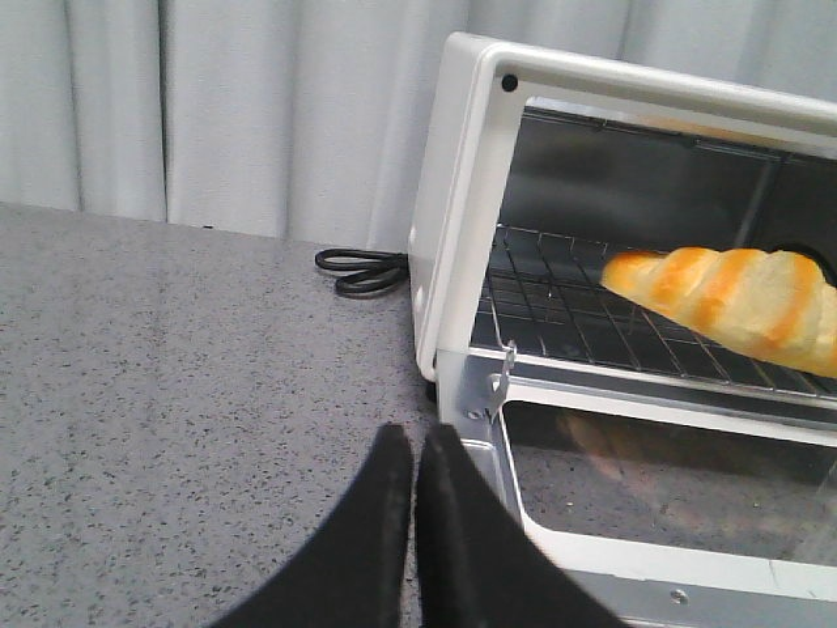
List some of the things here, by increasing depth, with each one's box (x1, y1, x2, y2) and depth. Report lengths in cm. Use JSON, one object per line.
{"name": "yellow bread", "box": [602, 247, 837, 377], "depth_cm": 32.3}
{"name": "white toaster oven", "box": [409, 34, 837, 628], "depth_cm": 36.1}
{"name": "black power cord", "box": [315, 249, 409, 297], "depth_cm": 54.9}

